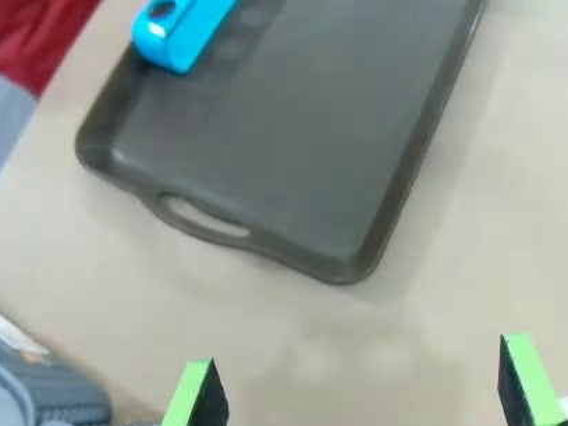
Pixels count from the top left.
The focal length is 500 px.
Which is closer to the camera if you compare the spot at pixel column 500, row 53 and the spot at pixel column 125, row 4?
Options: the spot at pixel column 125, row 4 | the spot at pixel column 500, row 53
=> the spot at pixel column 500, row 53
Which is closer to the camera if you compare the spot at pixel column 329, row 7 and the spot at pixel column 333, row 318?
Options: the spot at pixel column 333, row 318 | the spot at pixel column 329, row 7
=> the spot at pixel column 333, row 318
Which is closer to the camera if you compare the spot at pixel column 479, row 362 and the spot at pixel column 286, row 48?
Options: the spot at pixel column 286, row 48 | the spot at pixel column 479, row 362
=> the spot at pixel column 479, row 362
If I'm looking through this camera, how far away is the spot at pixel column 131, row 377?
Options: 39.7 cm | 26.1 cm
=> 39.7 cm
